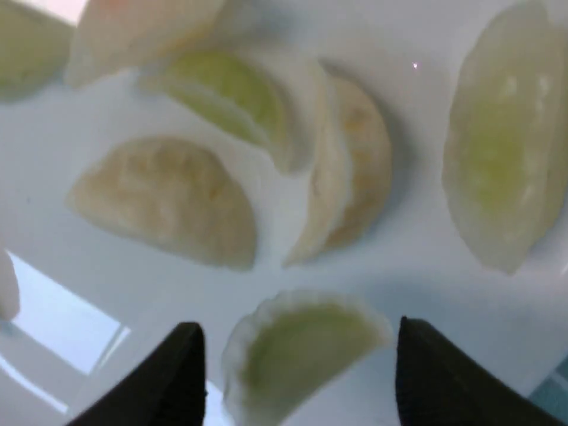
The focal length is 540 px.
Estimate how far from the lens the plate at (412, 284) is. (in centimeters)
17.2
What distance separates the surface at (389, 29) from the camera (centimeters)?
14.8
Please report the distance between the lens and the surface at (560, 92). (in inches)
5.5
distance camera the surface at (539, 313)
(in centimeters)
17.2
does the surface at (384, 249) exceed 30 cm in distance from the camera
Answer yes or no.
no
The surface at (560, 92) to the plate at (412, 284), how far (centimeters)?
6.9
